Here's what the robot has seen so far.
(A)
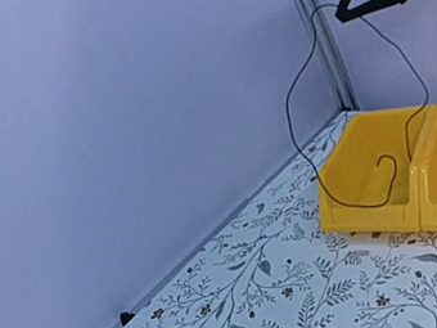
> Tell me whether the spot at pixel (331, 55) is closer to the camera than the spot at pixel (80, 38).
nope
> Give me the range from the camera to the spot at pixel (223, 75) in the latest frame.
676 mm
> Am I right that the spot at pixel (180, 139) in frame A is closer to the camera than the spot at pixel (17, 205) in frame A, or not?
nope
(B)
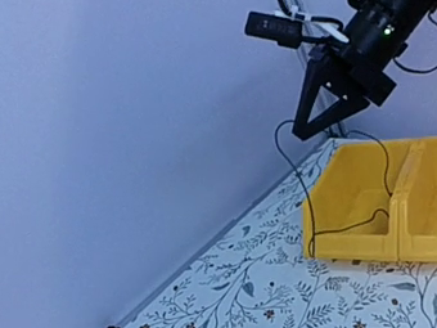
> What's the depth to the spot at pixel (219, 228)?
720 mm
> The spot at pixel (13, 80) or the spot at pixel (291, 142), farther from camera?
the spot at pixel (291, 142)
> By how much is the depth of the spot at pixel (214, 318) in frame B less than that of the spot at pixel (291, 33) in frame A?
234 mm
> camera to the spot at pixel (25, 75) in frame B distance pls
515 mm
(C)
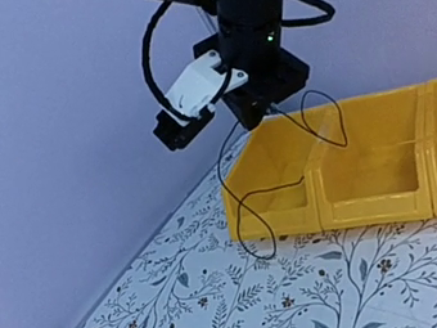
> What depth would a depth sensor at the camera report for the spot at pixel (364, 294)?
386 mm
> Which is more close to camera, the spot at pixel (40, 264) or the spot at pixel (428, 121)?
the spot at pixel (428, 121)
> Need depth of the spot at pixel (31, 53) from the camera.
580 mm
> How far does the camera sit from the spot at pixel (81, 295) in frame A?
556 mm
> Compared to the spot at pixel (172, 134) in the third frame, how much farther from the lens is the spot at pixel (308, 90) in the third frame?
412 mm
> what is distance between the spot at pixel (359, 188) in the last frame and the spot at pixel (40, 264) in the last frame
446 mm
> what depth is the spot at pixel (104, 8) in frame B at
572 mm
